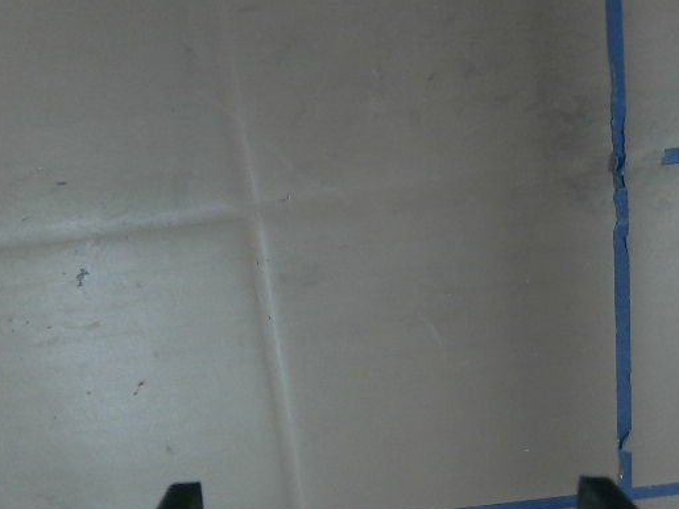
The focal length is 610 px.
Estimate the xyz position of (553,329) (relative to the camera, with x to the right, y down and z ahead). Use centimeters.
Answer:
(14.6, 5.1, 41.8)

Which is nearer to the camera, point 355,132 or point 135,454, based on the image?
point 355,132

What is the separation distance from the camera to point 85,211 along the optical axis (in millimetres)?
403

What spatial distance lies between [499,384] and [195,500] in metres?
0.32

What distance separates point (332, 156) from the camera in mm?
398

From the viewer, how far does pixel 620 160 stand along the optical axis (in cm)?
39.8

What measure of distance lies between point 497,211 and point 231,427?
0.24 meters

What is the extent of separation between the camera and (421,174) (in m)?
0.40

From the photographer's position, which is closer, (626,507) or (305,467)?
(626,507)

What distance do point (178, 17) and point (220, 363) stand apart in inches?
8.88

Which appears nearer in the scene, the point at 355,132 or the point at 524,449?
the point at 355,132

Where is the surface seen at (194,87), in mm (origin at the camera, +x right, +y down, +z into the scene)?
(-91, -105, 390)

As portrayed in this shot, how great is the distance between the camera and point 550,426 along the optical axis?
43.0cm

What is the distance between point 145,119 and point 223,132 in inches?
1.97

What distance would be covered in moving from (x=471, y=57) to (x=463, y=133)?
0.154 ft

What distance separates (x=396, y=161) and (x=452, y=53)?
75 mm

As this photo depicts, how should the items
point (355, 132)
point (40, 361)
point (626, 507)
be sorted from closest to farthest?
1. point (626, 507)
2. point (355, 132)
3. point (40, 361)

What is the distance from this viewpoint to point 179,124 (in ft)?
1.29

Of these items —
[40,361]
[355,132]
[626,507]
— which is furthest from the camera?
[40,361]

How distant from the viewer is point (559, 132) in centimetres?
39.5

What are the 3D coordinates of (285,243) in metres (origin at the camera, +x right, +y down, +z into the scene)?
(-0.036, -0.007, 0.407)

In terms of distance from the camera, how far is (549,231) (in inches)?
15.99

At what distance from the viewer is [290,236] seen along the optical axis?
40.7 cm
